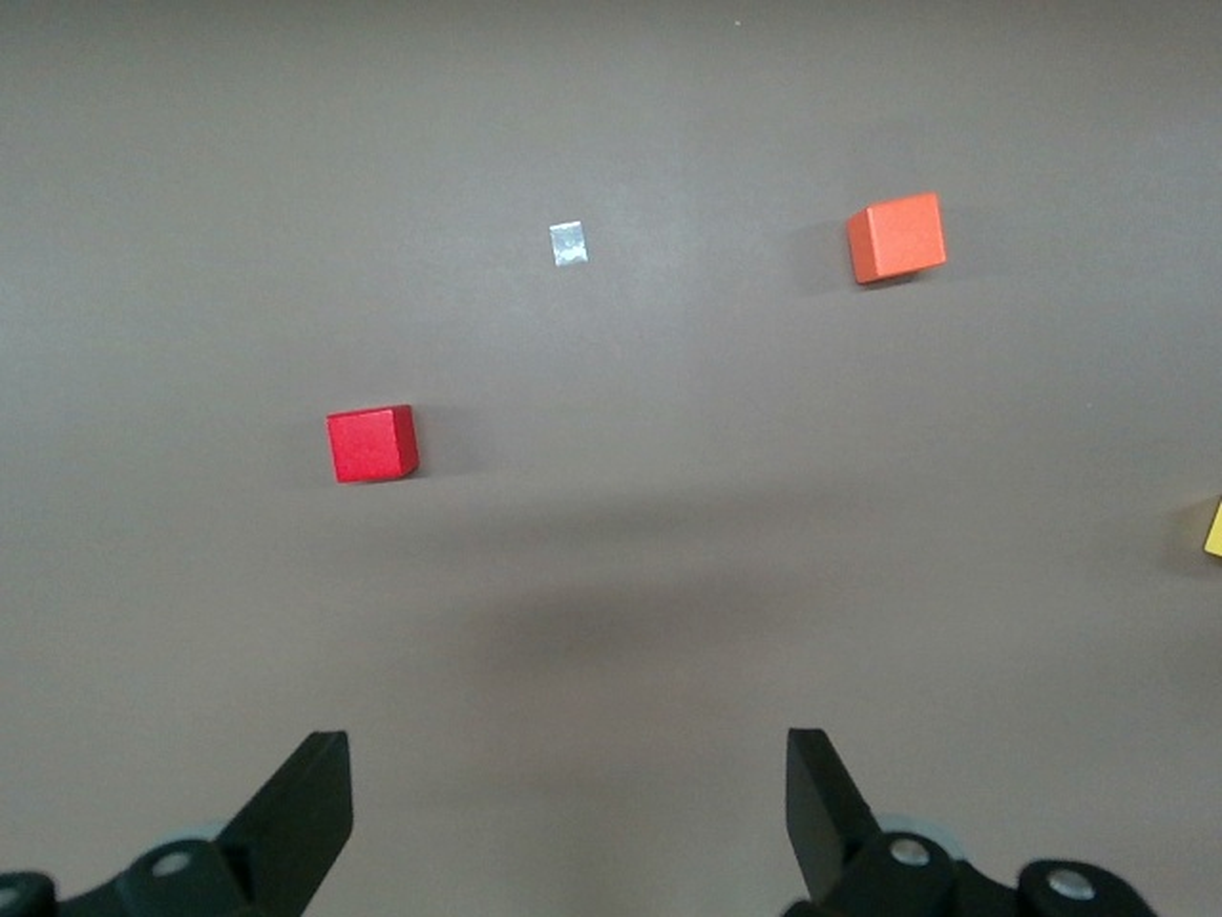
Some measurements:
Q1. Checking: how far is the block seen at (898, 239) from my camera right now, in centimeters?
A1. around 51.2 cm

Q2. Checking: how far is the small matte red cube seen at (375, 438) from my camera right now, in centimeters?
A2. around 52.5 cm

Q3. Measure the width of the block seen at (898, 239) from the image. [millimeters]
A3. around 62 mm

